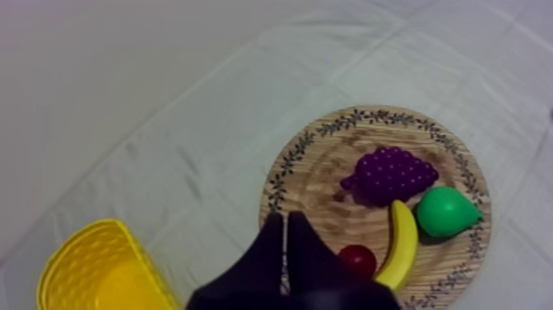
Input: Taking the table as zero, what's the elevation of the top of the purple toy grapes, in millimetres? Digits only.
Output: 52
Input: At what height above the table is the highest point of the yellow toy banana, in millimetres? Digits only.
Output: 37
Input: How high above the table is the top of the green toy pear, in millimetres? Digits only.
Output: 57
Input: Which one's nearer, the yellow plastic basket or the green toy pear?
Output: green toy pear
